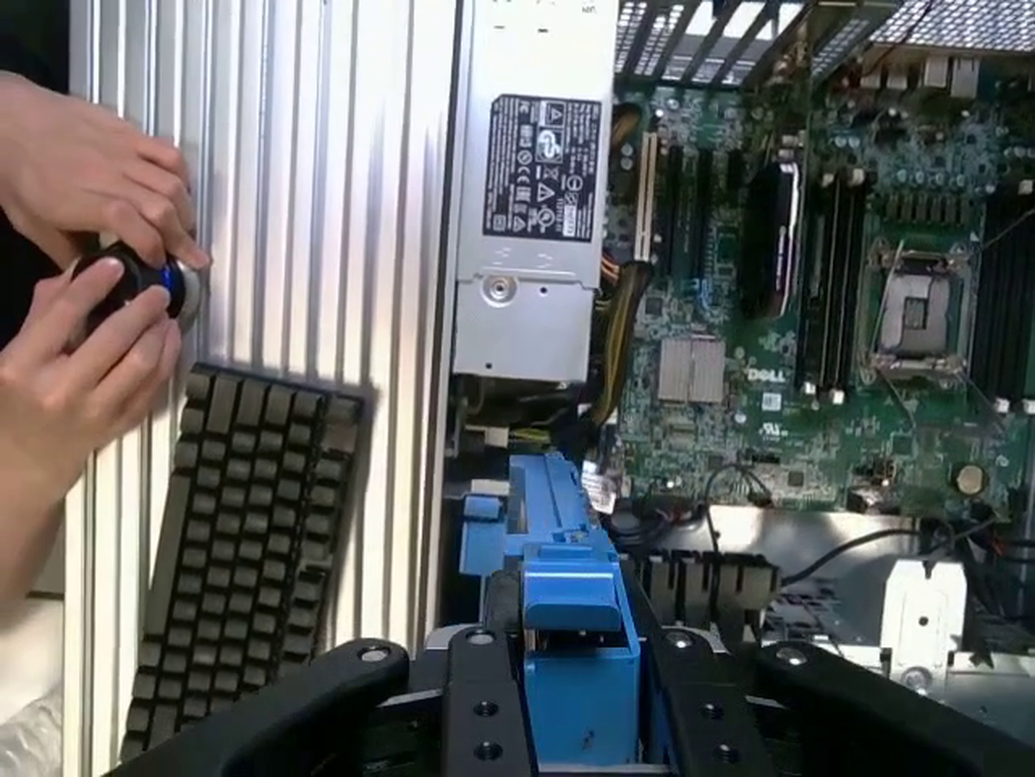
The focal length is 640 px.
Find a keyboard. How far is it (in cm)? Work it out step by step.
Pixel: (245, 568)
Endpoints: (158, 560), (326, 593)
Span in the image = sqrt((326 - 158)^2 + (593 - 560)^2) = 171 px
True span: about 11.8 cm
Distance = focal length * true span / span in the image = 640 * 11.8 / 171 = 44.2 cm
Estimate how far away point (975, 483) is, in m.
0.45
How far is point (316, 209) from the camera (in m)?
0.46
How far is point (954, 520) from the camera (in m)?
0.45
